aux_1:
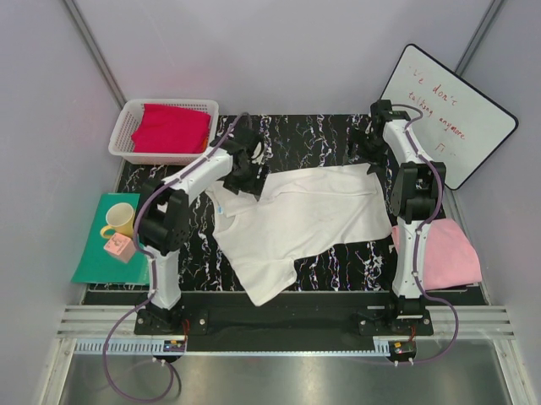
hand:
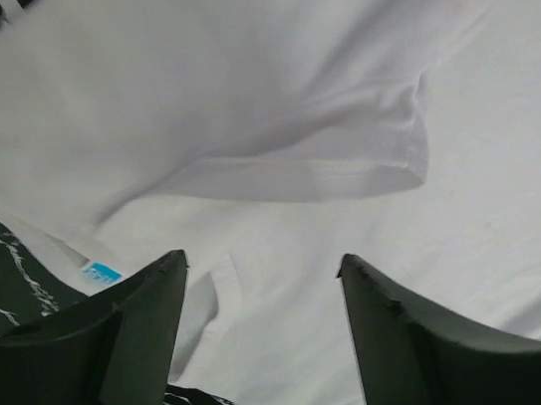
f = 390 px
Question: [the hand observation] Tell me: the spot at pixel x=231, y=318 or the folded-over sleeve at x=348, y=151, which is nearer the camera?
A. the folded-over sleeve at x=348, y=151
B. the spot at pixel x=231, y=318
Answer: A.

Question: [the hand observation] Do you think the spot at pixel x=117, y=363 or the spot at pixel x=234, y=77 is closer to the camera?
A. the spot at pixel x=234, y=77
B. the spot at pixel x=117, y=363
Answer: B.

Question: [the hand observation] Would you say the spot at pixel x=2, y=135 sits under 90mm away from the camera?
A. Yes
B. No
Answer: B.

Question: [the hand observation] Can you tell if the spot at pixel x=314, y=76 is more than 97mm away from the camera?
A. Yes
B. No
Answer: A.

